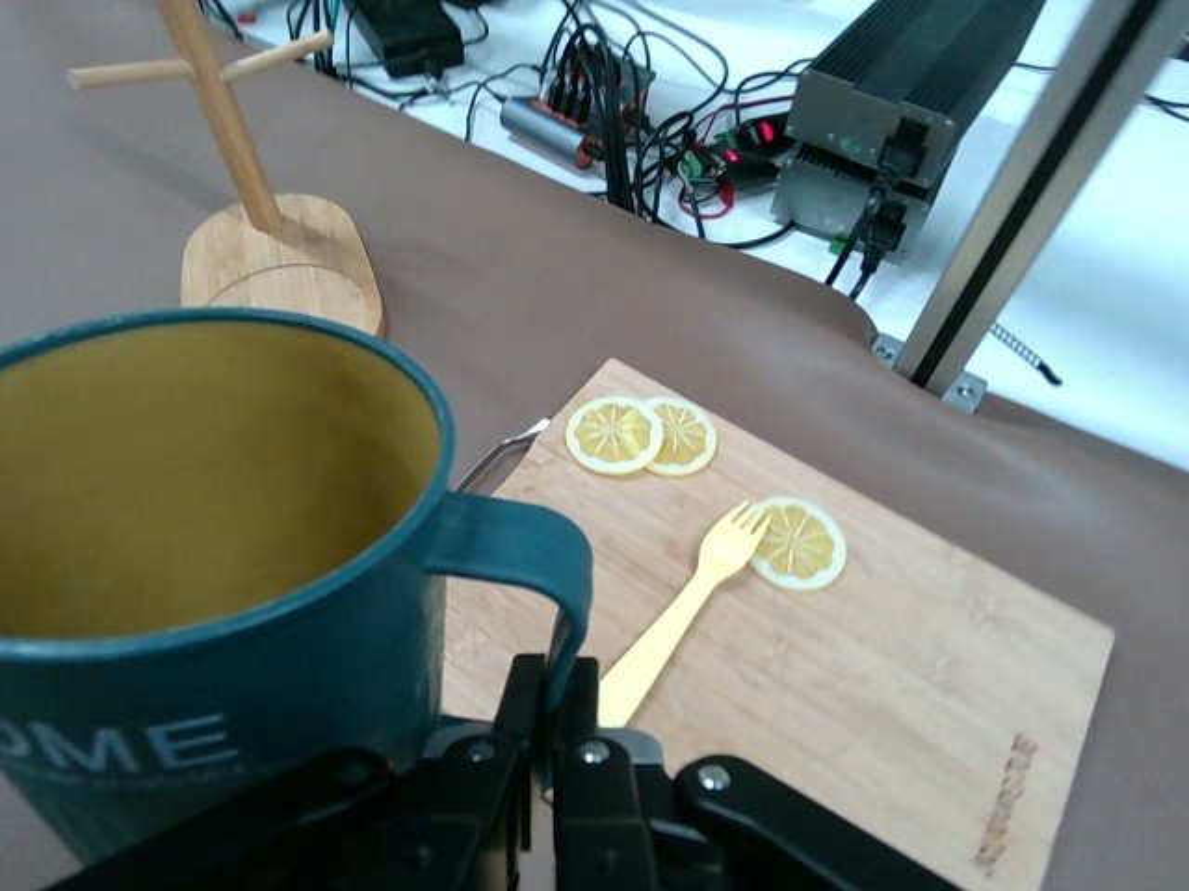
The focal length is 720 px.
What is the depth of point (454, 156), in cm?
64.2
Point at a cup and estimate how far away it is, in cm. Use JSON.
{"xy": [233, 524], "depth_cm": 14.9}
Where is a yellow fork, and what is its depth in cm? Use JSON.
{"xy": [732, 539], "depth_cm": 39.4}
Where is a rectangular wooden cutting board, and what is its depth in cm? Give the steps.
Position in the image: (918, 695)
Opposite edges: (500, 487), (1066, 795)
Apparent size = sqrt((1066 - 500)**2 + (795 - 487)**2) = 644 px
Actual size ~ 32.3 cm
Depth = focal length * actual size / apparent size = 720 * 32.3 / 644 = 36.1 cm
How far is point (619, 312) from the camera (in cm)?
53.0
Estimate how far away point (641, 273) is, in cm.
55.4
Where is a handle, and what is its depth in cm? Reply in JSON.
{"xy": [493, 539], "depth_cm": 11.2}
